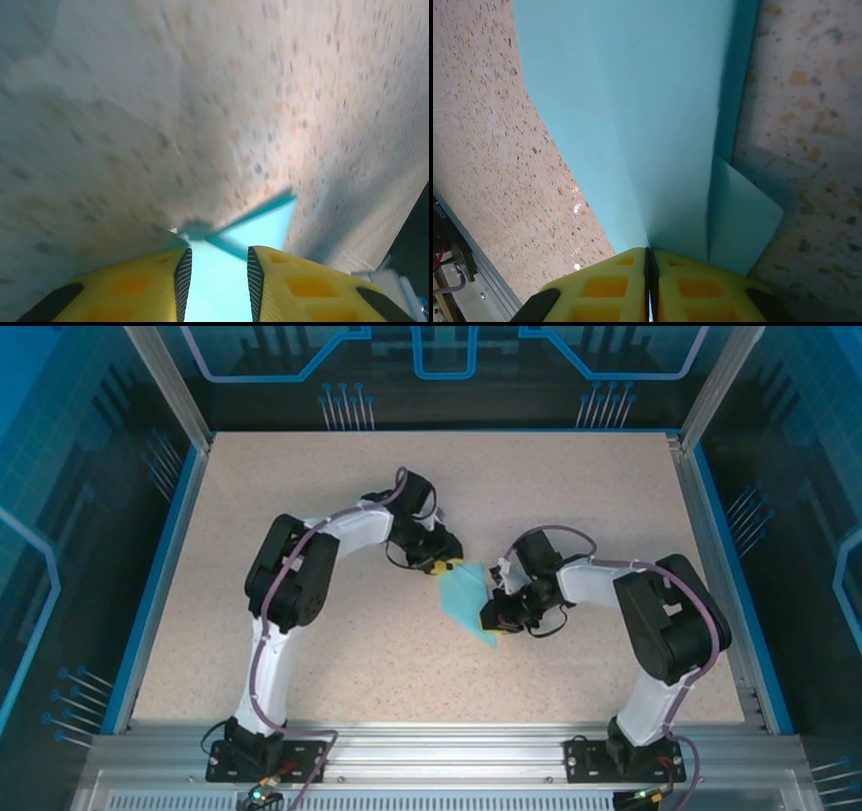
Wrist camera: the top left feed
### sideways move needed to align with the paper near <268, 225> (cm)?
Right 2.4 cm.

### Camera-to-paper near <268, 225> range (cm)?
Approx. 12.4 cm.

